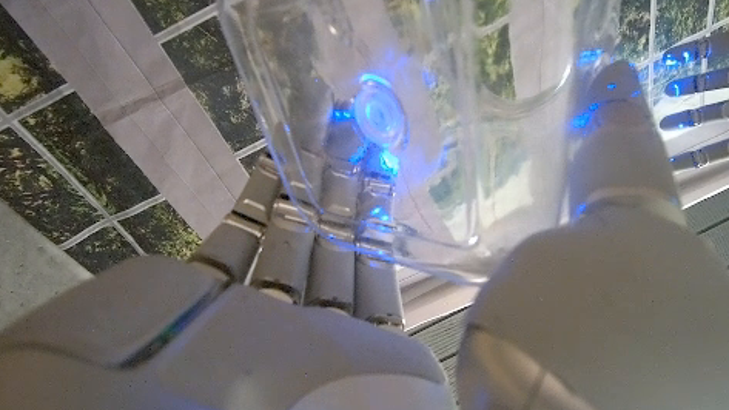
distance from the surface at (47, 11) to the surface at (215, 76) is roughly 219 millimetres
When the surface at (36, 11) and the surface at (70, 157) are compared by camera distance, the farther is the surface at (70, 157).
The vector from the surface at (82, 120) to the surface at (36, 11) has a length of 144 millimetres.
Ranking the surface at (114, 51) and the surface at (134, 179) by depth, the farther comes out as the surface at (134, 179).
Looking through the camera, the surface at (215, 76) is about 604 millimetres away.
